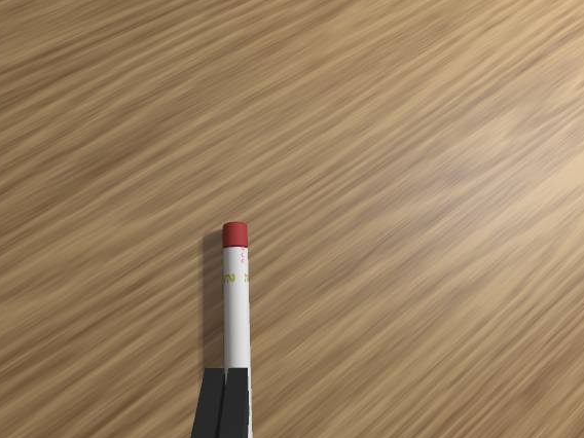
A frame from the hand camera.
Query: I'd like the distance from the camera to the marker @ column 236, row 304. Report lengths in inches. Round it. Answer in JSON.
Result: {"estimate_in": 8}
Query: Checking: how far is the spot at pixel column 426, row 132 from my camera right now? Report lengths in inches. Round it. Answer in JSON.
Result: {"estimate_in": 10}
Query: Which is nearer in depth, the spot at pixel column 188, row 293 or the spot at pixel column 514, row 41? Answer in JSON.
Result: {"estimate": "spot at pixel column 188, row 293"}
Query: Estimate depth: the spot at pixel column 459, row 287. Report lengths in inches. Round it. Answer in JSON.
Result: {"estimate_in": 9}
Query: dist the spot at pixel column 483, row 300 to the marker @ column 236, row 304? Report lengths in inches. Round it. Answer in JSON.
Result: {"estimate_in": 5}
